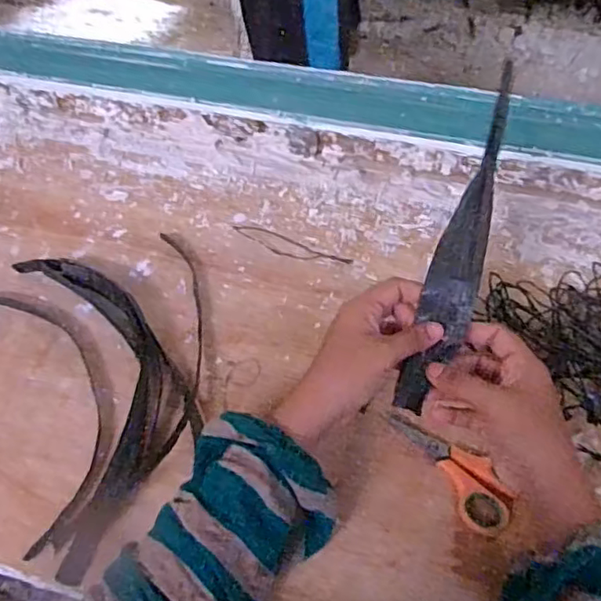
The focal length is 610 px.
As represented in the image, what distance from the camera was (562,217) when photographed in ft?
2.047

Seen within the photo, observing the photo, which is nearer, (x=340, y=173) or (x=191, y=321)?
(x=191, y=321)

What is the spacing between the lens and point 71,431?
490mm

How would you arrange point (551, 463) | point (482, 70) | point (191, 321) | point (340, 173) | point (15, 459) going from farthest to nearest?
point (482, 70)
point (340, 173)
point (191, 321)
point (15, 459)
point (551, 463)

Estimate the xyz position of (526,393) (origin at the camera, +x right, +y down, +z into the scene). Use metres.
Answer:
(0.152, 0.063, 0.414)

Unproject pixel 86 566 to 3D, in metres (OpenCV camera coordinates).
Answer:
(-0.152, 0.189, 0.434)

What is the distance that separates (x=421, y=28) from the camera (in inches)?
89.38

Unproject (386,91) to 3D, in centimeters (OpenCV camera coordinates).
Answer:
(9.5, -23.2, 67.9)

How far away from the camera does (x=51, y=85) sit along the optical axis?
72.2 cm

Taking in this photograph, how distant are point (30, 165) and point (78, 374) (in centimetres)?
30.5

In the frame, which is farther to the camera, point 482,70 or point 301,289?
point 482,70

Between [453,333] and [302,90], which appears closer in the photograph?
[453,333]

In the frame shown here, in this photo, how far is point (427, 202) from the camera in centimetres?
64.6

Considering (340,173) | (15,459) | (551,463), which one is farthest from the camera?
(340,173)

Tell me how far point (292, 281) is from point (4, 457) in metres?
0.288

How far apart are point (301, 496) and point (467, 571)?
12.9 cm

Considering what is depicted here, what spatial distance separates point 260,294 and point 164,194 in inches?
6.95

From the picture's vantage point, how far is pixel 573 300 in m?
0.544

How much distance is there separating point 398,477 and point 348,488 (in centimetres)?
4.0

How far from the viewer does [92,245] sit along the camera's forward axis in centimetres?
62.4

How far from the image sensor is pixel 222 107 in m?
0.675

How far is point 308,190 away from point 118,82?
0.871ft

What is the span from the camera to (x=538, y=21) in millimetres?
2175
